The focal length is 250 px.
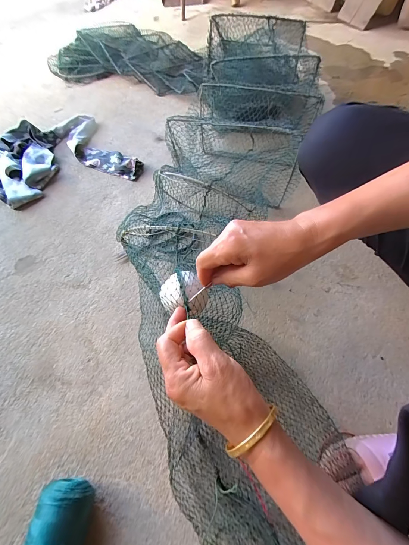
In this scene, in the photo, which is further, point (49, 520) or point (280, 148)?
point (280, 148)

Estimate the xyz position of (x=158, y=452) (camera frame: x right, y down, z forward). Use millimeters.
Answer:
(-69, 268, 378)

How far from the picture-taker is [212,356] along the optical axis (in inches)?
8.59

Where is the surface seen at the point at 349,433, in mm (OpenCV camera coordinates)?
(219, 243, 382)

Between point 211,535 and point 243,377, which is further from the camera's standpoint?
point 211,535

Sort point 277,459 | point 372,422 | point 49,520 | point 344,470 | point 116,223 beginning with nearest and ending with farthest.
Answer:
point 277,459 → point 49,520 → point 344,470 → point 372,422 → point 116,223

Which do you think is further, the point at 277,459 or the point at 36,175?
the point at 36,175

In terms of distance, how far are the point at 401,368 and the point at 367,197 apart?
0.35 m

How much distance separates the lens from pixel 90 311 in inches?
19.70

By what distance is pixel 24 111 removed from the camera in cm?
85.5

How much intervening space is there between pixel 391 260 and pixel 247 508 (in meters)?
0.39

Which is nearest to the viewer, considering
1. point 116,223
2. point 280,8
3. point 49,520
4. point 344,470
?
point 49,520

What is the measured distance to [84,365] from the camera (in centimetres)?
44.8

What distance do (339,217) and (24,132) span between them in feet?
2.89

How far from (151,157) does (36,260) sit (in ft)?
1.36

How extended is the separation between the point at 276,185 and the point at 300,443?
1.540 feet

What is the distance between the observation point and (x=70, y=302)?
1.673 feet

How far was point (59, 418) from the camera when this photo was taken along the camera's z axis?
407 millimetres

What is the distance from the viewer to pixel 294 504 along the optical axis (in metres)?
0.19

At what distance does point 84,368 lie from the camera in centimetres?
44.5

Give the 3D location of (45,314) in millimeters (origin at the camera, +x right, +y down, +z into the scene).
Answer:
(-312, 82, 500)

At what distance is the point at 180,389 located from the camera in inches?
8.33

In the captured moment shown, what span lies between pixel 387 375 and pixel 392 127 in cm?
37.6
